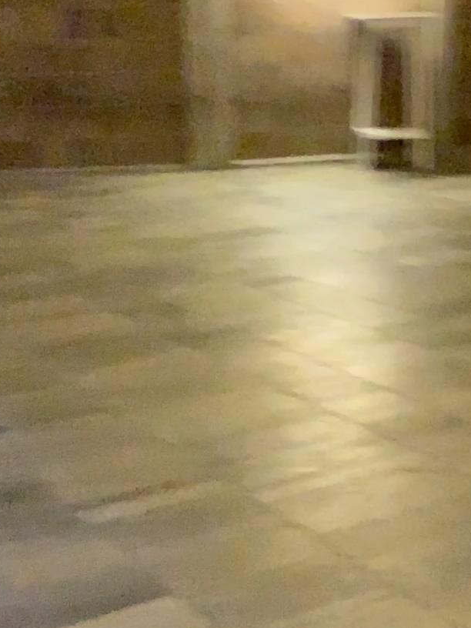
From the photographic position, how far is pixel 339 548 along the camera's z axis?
3059mm

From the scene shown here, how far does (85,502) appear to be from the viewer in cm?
340

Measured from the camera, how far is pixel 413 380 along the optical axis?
431cm

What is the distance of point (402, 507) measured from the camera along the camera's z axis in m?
3.28

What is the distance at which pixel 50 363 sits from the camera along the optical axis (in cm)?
469

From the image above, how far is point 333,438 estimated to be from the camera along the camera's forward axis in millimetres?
3793
